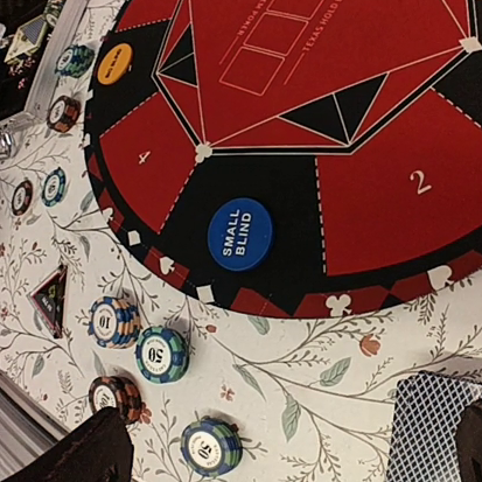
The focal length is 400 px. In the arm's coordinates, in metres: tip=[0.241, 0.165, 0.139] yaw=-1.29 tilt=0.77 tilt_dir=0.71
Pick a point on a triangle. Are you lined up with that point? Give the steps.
Triangle: at (355, 98)
Going straight down, the gripper lands at: (382, 371)
Gap right in the picture ~ -0.004 m
Gap up in the picture ~ 0.170 m
Picture right, in the arm's axes = (cos(yaw), sin(yaw)) = (cos(-1.29), sin(-1.29)) = (0.277, -0.961)
Picture up, in the arm's axes = (-sin(yaw), cos(yaw)) = (0.961, 0.277)
Move = gap right * picture right + gap up * picture up = -0.004 * (0.277, -0.961) + 0.170 * (0.961, 0.277) = (0.162, 0.051) m
Goal = tip + move = (0.241, 0.165) + (0.162, 0.051) = (0.403, 0.216) m
Distance to move = sqrt(0.162**2 + 0.051**2) = 0.170 m
Lined up (within 0.02 m)? 0.170 >= 0.02, so no
